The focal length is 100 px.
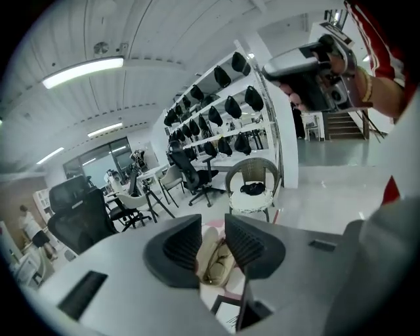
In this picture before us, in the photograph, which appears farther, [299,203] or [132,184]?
[132,184]

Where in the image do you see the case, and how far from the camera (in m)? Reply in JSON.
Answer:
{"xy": [208, 251], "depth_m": 0.243}

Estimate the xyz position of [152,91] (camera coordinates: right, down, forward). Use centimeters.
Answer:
(-167.1, -213.2, 211.0)

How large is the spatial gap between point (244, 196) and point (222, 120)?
0.93 m

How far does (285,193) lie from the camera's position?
1.25 metres

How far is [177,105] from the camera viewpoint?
153.2 centimetres

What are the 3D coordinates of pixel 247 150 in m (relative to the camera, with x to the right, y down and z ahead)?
(0.382, -0.187, 1.047)

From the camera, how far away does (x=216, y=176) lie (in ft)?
7.38

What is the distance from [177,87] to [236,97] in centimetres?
220.7

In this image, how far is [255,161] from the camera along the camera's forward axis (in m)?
1.04

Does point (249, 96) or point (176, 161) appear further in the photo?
point (176, 161)

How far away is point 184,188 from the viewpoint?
252.8cm

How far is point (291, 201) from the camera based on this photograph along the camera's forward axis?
42.56 inches

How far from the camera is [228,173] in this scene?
3.678 ft

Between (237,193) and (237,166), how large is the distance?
12.70 inches

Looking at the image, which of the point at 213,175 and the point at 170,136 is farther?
the point at 170,136

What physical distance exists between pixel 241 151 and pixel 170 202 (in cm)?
182.9

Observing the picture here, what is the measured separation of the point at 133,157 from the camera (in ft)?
10.98
